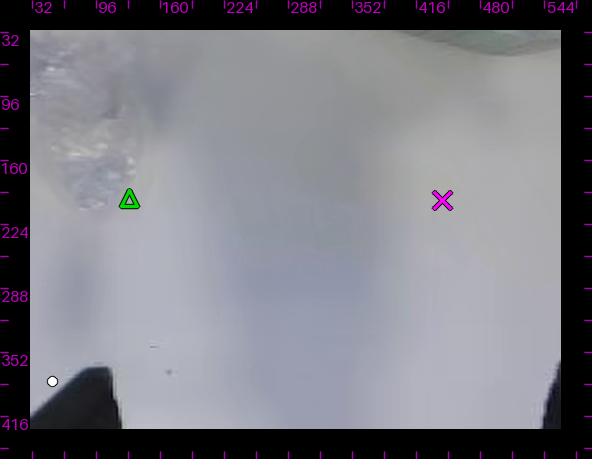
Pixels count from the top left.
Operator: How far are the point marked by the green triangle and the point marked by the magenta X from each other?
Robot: Around 13.4 cm.
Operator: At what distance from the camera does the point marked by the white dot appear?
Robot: I'd estimate 35.6 cm.
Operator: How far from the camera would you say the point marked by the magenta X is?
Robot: I'd say 37.8 cm.
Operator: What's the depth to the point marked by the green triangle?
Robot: It's roughly 36.1 cm from the lens.
